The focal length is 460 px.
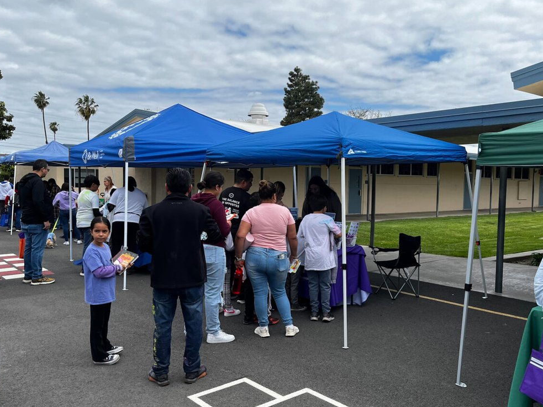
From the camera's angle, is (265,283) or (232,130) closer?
(265,283)

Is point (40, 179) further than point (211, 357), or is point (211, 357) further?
point (40, 179)

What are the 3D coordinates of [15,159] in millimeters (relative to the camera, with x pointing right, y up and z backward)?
(-7913, 1363, -14442)

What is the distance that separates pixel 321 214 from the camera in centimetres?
554

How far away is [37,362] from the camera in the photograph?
4.33m

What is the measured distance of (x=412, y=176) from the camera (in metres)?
22.0

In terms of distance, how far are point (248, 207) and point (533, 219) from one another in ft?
59.9

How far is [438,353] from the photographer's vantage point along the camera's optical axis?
176 inches

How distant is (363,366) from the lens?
13.6ft

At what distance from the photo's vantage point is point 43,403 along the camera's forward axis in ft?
11.5

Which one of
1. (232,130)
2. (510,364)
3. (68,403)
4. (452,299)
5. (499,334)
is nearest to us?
(68,403)

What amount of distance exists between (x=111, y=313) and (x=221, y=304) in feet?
4.84

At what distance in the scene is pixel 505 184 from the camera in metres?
6.76

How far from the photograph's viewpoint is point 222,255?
4.80 m

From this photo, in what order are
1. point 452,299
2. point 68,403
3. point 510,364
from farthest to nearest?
point 452,299
point 510,364
point 68,403

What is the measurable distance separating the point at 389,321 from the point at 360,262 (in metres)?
0.93

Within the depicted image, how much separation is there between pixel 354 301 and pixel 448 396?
2.71 meters

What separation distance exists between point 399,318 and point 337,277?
934 mm

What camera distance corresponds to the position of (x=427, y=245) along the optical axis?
484 inches

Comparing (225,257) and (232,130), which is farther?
(232,130)

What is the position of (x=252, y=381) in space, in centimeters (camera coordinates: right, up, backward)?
(-16, -152, -387)

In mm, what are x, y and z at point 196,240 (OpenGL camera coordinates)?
(-612, -305, -3774)

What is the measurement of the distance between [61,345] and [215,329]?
1.59 meters
